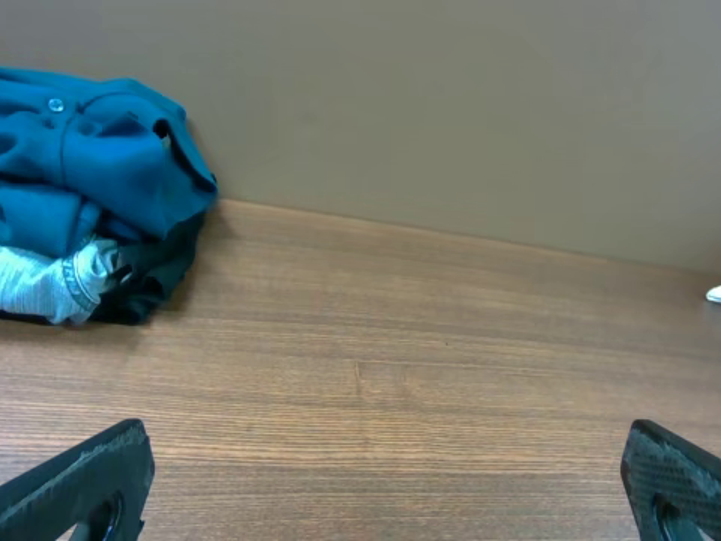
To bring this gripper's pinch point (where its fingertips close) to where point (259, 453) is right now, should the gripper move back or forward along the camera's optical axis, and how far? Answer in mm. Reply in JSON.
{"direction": "forward", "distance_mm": 203}

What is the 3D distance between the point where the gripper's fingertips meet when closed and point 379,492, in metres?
0.22

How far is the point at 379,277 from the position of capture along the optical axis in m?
0.52

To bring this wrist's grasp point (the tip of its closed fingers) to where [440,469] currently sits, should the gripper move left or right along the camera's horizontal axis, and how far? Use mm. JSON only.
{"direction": "right", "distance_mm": 47}

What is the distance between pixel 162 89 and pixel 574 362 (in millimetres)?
506

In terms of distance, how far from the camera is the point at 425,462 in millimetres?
316

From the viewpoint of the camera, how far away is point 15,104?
14.87 inches

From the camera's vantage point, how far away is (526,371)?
0.42 metres

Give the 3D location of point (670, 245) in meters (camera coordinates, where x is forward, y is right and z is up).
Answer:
(0.703, 0.468, 0.037)

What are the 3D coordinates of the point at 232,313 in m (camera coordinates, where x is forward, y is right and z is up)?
(0.412, -0.106, -0.036)

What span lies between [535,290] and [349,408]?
1.033 feet

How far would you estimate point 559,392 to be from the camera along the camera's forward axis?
40.6cm

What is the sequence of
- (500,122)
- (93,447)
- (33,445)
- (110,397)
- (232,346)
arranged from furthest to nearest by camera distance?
(500,122), (232,346), (110,397), (33,445), (93,447)

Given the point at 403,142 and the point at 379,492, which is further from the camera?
the point at 403,142

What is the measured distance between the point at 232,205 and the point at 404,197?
213 millimetres

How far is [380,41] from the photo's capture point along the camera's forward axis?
0.52 m

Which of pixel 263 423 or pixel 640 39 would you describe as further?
pixel 640 39

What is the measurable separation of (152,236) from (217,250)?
0.10m

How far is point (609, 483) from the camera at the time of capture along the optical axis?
0.33 meters

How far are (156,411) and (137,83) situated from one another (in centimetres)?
33.8

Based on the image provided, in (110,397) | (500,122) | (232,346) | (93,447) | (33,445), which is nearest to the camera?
(93,447)

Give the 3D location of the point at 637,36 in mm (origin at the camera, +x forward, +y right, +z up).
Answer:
(533, 316, 267)

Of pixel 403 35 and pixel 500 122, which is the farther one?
pixel 500 122

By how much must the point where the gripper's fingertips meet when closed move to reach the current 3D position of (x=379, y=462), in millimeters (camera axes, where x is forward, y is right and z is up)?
(214, 7, -88)

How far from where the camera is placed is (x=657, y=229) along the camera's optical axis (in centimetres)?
68.5

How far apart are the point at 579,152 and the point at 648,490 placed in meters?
0.60

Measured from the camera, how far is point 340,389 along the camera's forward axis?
0.36 metres
